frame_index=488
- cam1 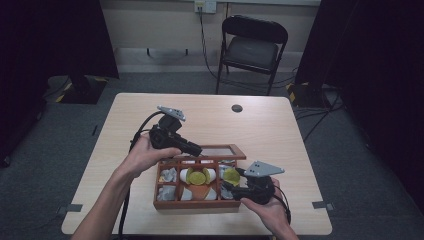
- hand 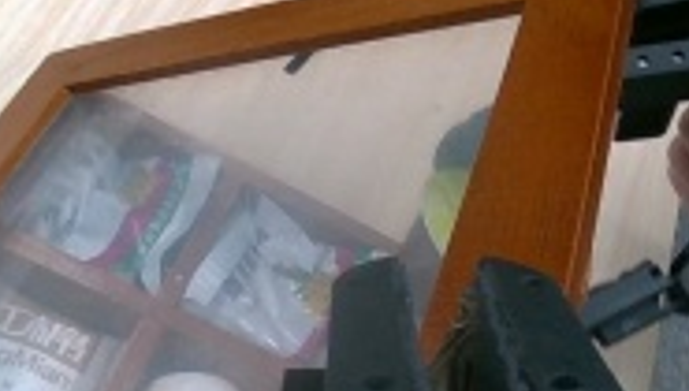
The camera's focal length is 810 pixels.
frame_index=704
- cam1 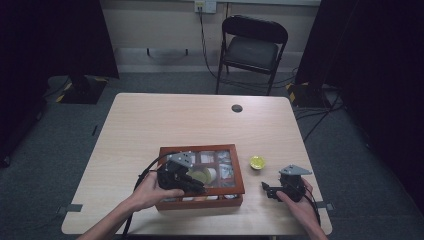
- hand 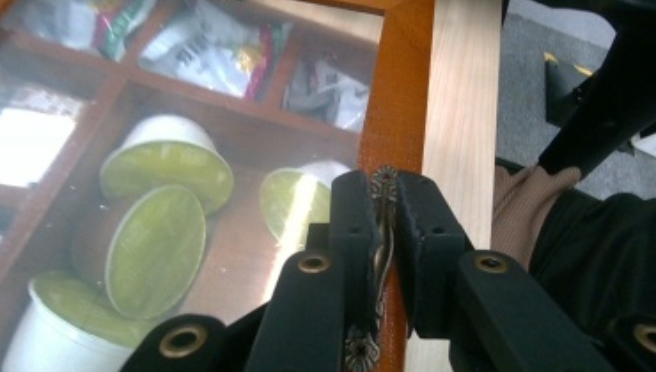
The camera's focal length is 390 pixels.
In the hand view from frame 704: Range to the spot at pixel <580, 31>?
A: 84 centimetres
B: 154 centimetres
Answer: B: 154 centimetres
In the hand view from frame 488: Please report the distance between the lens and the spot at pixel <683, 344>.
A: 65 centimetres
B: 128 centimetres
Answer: B: 128 centimetres
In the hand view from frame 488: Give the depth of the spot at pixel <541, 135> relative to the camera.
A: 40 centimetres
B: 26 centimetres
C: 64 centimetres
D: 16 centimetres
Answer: D: 16 centimetres
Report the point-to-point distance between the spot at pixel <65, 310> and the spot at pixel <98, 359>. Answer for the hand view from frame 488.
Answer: 2 centimetres
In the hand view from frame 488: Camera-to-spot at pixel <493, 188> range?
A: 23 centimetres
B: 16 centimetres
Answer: B: 16 centimetres
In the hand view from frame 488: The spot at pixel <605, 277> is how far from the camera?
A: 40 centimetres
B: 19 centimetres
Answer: A: 40 centimetres
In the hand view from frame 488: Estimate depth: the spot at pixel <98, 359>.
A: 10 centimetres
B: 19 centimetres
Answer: B: 19 centimetres
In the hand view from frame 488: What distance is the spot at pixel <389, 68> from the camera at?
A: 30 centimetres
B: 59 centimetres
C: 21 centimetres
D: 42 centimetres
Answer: C: 21 centimetres
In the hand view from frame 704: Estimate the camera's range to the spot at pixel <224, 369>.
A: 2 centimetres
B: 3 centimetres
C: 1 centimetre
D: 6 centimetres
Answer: D: 6 centimetres
